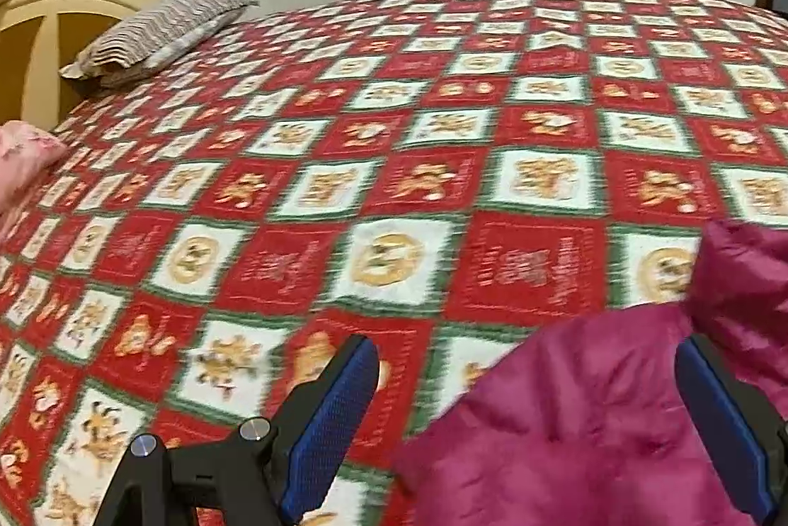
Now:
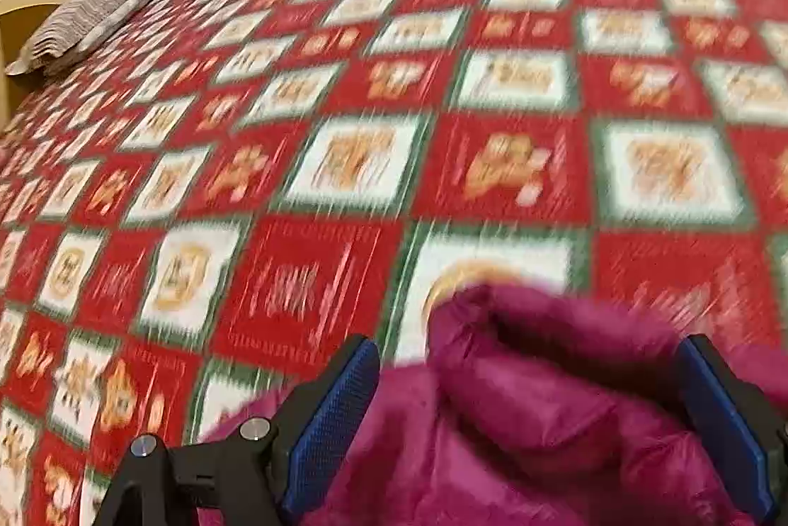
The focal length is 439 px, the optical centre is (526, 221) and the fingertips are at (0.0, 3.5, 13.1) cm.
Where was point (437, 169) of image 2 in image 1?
[616, 188]
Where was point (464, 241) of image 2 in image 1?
[656, 234]
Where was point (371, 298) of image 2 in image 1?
[598, 270]
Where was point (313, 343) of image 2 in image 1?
[556, 304]
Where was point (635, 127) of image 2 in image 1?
[739, 169]
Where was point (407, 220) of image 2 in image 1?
[607, 220]
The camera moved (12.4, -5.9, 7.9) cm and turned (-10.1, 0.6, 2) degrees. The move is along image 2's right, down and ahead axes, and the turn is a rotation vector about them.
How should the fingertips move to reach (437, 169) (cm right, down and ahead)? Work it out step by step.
Match in image 1: (616, 188)
Lens distortion: small
Corrected for the turn = (616, 188) rotated by (10.1, -0.6, -2) degrees = (611, 105)
Disparity in x = 611 - 437 = 174 px
Pixels from centre = 611 - 526 = 85 px
Depth = (focal length * move right - pixels from centre * move ahead) / disparity = (439 * 12.4 - 85 * 7.9) / 174 = (5443.6 - 671.5) / 174 = 4772.1 / 174 = 27.4 cm
Right of the camera ≈ -5.7 cm
Down from the camera ≈ -3.3 cm
Offset = (right, down, depth) - fingertips = (-5.7, -3.3, 27.4) - (0.0, 3.5, 13.1) = (-5.7, -6.8, 14.3) cm
If I closed now, would that point be between the fingertips? no
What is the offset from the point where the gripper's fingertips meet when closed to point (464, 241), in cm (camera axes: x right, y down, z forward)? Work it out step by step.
Match in image 1: (656, 234)
Lens distortion: small
Corrected for the turn = (656, 234) rotated by (10.1, -0.6, -2) degrees = (651, 152)
Disparity in x = 651 - 464 = 187 px
Pixels from centre = 651 - 526 = 125 px
Depth = (focal length * move right - pixels from centre * move ahead) / disparity = (439 * 12.4 - 125 * 7.9) / 187 = (5443.6 - 987.5) / 187 = 4456.1 / 187 = 23.8 cm
Right of the camera = (x - centre x) * depth / focal length = (464 - 526) * 23.8 / 439 = -3.4 cm
Down from the camera = (y - centre y) * depth / focal length = (241 - 221) * 23.8 / 439 = 1.1 cm
Offset = (right, down, depth) - fingertips = (-3.4, 1.1, 23.8) - (0.0, 3.5, 13.1) = (-3.4, -2.4, 10.7) cm
If I closed now, would that point be between the fingertips? no
